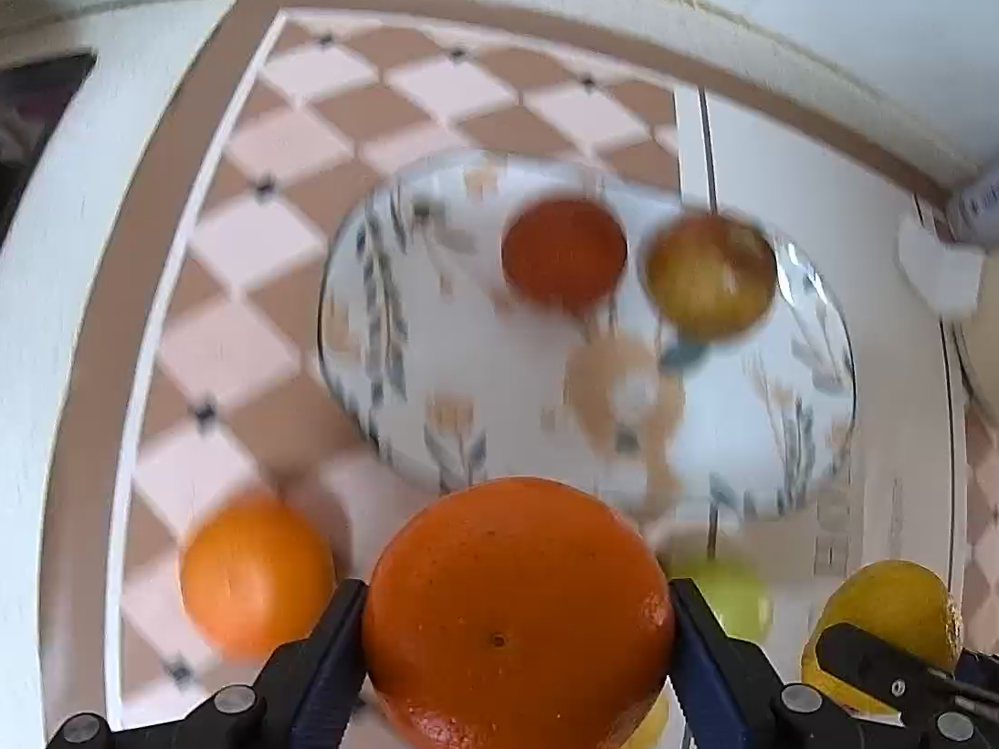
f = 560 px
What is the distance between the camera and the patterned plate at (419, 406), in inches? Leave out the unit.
9.4
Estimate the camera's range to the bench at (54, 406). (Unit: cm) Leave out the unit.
20.9
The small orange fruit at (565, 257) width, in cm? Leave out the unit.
5.2
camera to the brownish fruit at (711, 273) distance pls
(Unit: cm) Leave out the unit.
22.2
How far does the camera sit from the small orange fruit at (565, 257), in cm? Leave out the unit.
21.5
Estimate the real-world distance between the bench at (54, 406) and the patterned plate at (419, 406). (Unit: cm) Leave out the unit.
19.0
